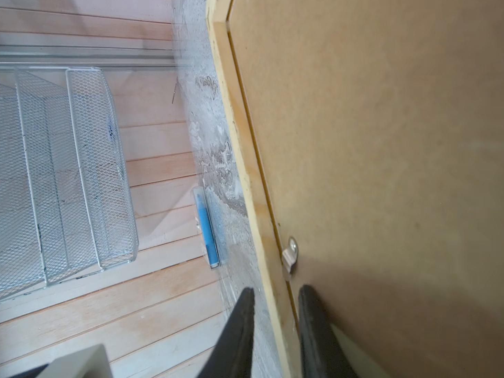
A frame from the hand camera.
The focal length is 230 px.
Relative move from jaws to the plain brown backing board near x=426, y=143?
Right 2.8 cm; up 7.2 cm; back 2.2 cm
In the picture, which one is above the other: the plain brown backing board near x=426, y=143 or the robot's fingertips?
The plain brown backing board near x=426, y=143
